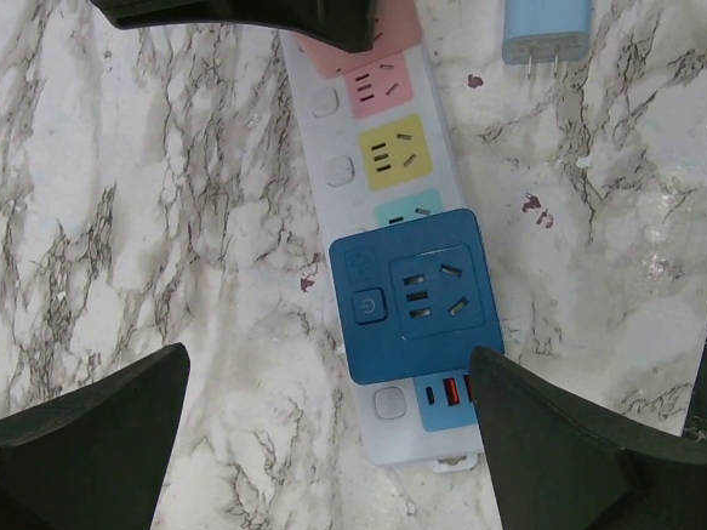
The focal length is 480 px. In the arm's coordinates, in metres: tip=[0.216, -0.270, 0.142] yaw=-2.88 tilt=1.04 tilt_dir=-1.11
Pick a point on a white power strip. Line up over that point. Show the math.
White power strip: pixel (395, 439)
Going straight down, the gripper lands at: (362, 358)
Offset right in the picture ≈ -0.001 m
Offset up in the picture ≈ -0.039 m
Picture right, in the arm's axes = (cos(yaw), sin(yaw)) = (cos(-2.88), sin(-2.88)) = (-0.966, -0.259)
Picture up, in the arm's axes = (-sin(yaw), cos(yaw)) = (0.259, -0.966)
Move = offset right · picture right + offset up · picture up = -0.001 · (-0.966, -0.259) + (-0.039) · (0.259, -0.966) = (-0.009, 0.038) m
Goal = tip + move = (0.216, -0.270) + (-0.009, 0.038) = (0.207, -0.232) m
Length of the move = √((-0.009)² + 0.038²) = 0.039 m
Lined up to begin with (within 0.02 m)? 0.039 ≥ 0.02, so no
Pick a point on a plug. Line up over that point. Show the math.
Plug: pixel (546, 30)
Going straight down, the gripper lands at: (362, 358)
Offset right in the picture ≈ 0.079 m
Offset up in the picture ≈ 0.162 m
Picture right, in the arm's axes = (cos(yaw), sin(yaw)) = (cos(-2.88), sin(-2.88)) = (-0.966, -0.259)
Picture up, in the arm's axes = (-sin(yaw), cos(yaw)) = (0.259, -0.966)
Move = offset right · picture right + offset up · picture up = 0.079 · (-0.966, -0.259) + 0.162 · (0.259, -0.966) = (-0.034, -0.177) m
Goal = tip + move = (0.216, -0.270) + (-0.034, -0.177) = (0.182, -0.447) m
Length of the move = √((-0.034)² + (-0.177)²) = 0.180 m
Lined up to begin with (within 0.02 m)? 0.180 ≥ 0.02, so no
